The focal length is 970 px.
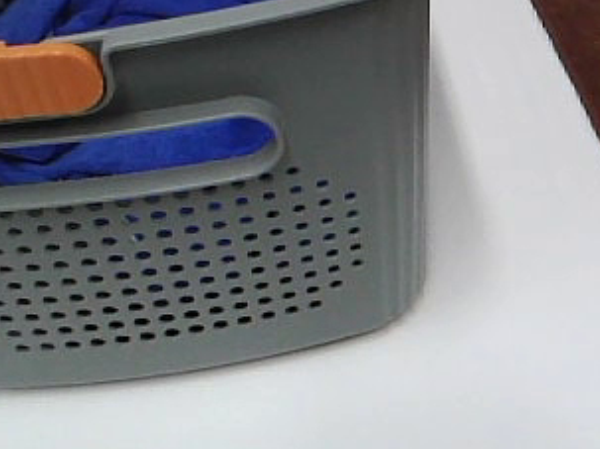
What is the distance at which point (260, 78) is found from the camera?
1.079ft

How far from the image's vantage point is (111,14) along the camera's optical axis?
529 millimetres

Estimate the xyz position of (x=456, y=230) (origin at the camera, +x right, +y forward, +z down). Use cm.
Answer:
(8.1, 49.9, 0.3)

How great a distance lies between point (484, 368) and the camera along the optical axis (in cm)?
43.7

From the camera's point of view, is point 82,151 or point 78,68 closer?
point 78,68

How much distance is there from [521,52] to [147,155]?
0.890ft

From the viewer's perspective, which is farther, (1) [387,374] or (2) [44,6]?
(2) [44,6]

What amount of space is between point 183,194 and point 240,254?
0.039 m

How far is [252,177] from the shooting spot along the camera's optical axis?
0.352 metres

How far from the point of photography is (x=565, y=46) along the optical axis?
0.598 meters

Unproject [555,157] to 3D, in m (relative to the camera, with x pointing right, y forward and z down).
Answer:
(0.141, 0.529, -0.038)

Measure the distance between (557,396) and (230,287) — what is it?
0.498ft

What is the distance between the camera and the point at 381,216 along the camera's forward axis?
15.58 inches

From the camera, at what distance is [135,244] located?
0.379m

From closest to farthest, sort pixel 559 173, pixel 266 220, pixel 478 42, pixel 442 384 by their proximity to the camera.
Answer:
1. pixel 266 220
2. pixel 442 384
3. pixel 559 173
4. pixel 478 42

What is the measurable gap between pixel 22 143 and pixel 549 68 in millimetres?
355

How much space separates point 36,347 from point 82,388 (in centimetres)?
4.1

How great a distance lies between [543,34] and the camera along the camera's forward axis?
609 mm

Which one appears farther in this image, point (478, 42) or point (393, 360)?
point (478, 42)

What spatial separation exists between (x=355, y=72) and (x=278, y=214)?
0.071 m

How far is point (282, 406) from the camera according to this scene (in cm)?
43.6

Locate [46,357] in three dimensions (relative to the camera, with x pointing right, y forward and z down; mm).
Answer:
(-107, 431, 57)

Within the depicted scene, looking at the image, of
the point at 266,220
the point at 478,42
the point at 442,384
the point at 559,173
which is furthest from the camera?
the point at 478,42
